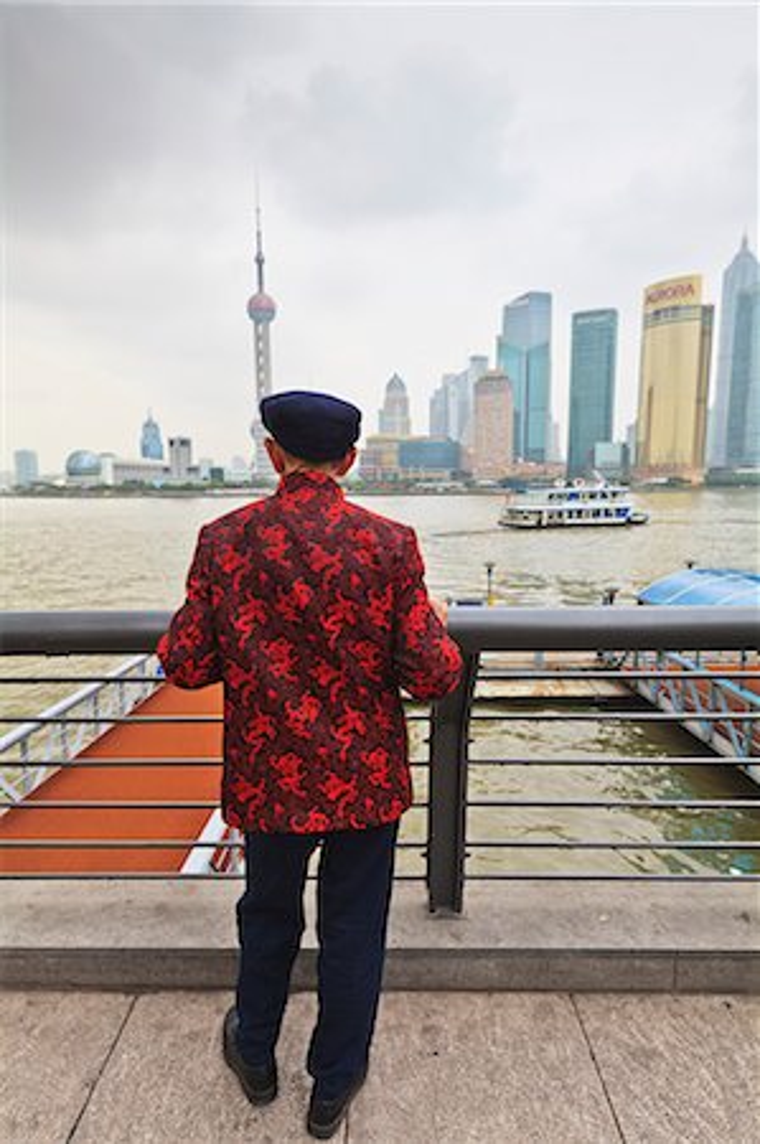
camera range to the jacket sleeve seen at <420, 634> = 1.82 m.
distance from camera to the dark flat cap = 1.80 m.
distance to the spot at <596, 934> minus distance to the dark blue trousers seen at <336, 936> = 0.60 m.
